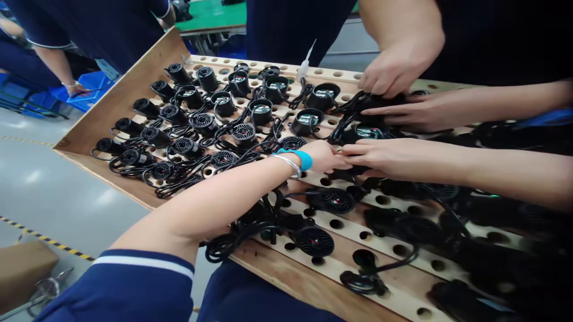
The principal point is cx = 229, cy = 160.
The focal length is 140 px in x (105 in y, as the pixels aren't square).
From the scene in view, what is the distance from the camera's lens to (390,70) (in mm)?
243

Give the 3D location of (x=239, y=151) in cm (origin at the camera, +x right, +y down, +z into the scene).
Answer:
(2.4, -2.9, 34.4)

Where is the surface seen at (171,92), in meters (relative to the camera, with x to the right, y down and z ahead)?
(-0.190, -0.300, 0.466)

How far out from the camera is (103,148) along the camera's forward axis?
1.338ft

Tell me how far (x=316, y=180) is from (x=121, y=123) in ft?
1.885

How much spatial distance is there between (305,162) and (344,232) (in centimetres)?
24.0

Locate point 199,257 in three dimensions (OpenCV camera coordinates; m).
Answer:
(-0.041, 0.180, 0.197)

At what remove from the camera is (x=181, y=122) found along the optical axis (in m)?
0.434

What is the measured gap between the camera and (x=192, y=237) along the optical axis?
136 mm

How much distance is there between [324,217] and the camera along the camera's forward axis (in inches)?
11.61

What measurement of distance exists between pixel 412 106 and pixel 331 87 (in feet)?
0.502

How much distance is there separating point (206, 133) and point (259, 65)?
1.236 ft

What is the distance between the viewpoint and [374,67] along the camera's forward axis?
0.850ft

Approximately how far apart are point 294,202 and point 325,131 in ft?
0.825

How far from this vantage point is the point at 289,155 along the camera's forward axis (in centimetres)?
20.3

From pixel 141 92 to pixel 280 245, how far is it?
0.710m

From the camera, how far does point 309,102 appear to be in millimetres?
365

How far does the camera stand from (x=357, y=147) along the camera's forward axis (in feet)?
0.704
